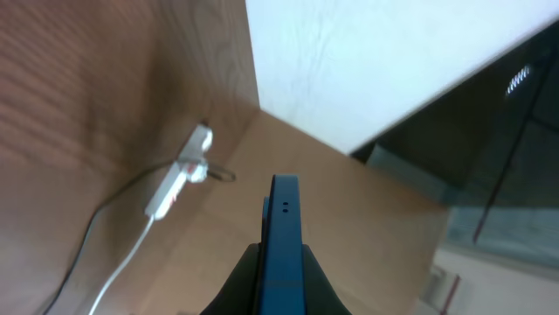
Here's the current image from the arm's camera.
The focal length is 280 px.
The spot at pixel (189, 62) — depth, in millimeters?
428 millimeters
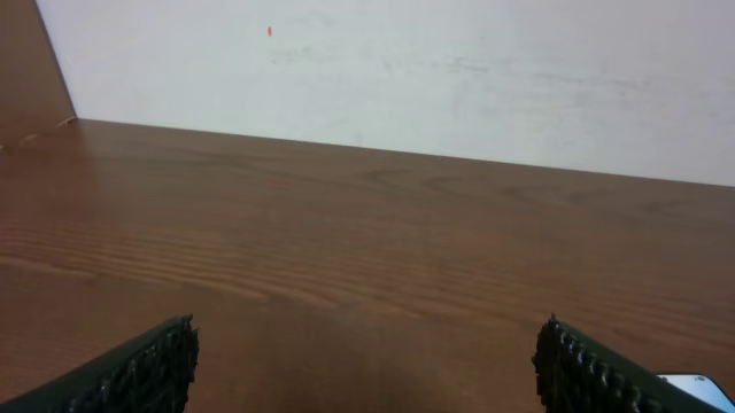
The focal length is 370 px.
The spot at pixel (552, 348) — depth, in millimeters?
88 millimeters
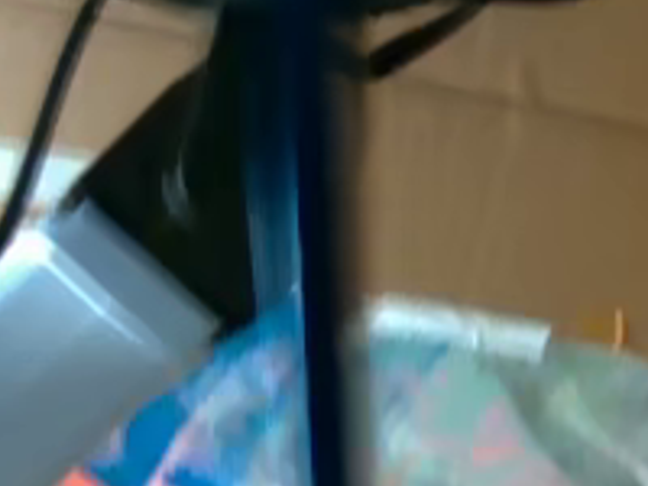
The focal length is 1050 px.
The spot at pixel (251, 241) — depth, in millimeters?
268 millimeters
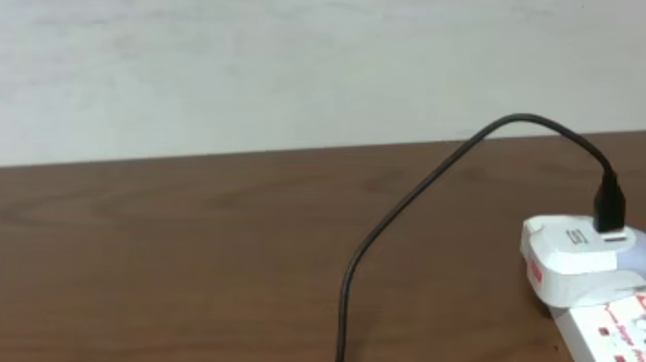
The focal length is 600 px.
The spot at pixel (52, 264) — depth, in millimeters?
468 millimeters
